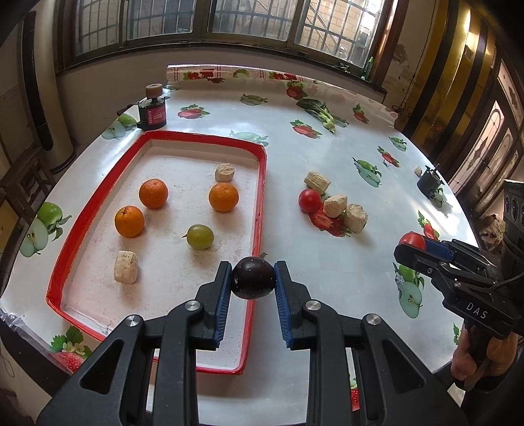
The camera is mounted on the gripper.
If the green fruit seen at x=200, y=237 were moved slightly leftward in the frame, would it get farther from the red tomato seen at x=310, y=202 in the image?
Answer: Yes
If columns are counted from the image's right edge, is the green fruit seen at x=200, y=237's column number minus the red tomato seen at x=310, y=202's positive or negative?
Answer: Positive
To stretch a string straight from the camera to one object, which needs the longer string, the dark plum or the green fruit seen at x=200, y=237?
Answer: The green fruit
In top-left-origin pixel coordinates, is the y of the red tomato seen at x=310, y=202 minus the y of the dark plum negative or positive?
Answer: Negative
